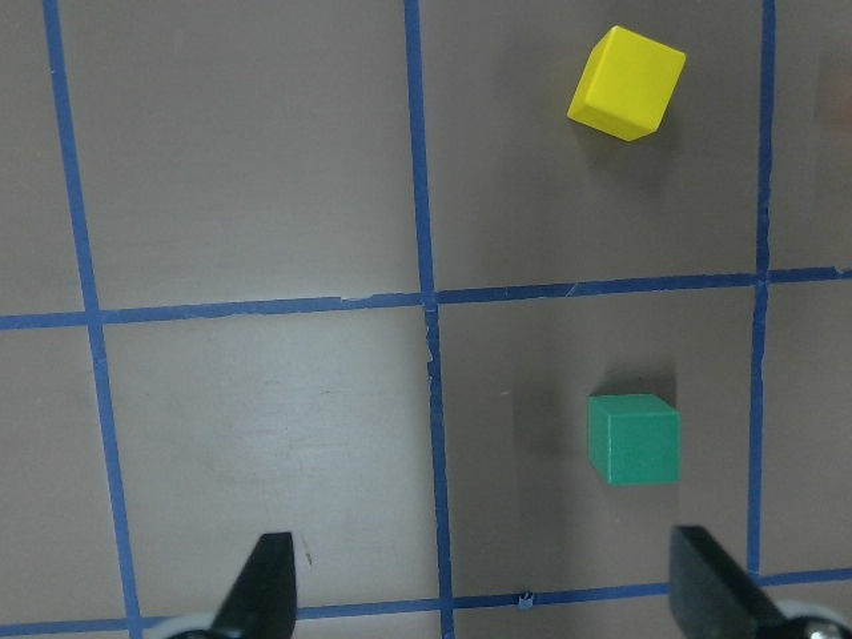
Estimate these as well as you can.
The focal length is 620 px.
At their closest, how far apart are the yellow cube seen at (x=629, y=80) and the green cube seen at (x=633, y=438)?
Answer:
0.18 metres
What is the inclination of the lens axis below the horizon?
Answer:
82°
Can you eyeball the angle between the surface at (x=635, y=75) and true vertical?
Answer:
90°
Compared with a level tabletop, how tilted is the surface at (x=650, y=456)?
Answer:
1°
